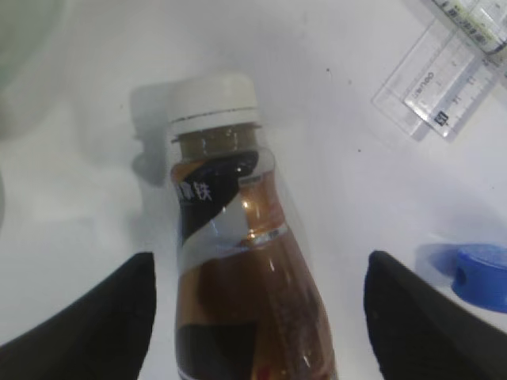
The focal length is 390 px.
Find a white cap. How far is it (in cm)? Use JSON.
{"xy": [220, 99], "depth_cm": 12.7}
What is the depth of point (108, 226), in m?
0.17
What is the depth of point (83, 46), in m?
0.16
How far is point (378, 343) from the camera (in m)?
0.11
